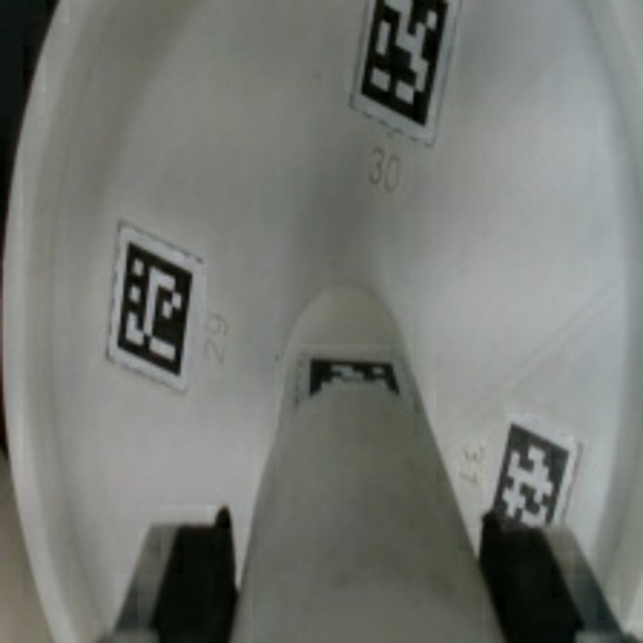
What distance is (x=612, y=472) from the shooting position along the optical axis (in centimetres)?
14.8

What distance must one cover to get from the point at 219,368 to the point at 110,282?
0.037 metres

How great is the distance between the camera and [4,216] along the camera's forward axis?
0.142 m

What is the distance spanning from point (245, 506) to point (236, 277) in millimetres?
44

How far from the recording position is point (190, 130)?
0.448 feet

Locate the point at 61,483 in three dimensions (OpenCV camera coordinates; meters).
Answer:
(-0.086, 0.031, 0.149)

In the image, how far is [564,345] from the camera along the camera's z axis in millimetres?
143

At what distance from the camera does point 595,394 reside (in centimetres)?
14.5

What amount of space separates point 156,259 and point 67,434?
1.79 inches

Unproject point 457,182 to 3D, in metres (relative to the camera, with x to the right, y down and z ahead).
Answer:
(0.040, -0.023, 0.137)

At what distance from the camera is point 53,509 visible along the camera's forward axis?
0.476ft

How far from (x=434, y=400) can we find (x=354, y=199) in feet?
0.148

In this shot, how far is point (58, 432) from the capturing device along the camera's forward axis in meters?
0.148

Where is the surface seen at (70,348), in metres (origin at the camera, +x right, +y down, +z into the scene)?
(-0.082, 0.006, 0.146)

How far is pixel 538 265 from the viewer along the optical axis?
0.140 meters

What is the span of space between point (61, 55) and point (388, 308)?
10.2cm

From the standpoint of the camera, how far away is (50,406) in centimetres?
14.5

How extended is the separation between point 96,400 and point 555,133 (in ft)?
0.494
